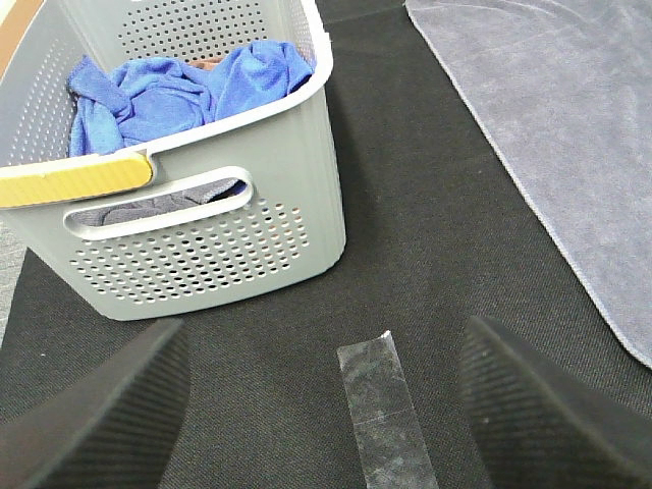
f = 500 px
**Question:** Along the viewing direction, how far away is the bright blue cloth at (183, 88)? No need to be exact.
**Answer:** 54 centimeters

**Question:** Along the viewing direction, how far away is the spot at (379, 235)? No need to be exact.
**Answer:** 46 centimeters

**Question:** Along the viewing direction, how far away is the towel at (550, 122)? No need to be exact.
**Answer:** 52 centimeters

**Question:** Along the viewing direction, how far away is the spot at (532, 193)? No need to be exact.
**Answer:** 46 centimeters

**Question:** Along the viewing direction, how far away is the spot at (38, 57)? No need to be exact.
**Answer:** 48 centimeters

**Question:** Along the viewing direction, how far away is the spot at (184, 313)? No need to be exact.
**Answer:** 44 centimeters

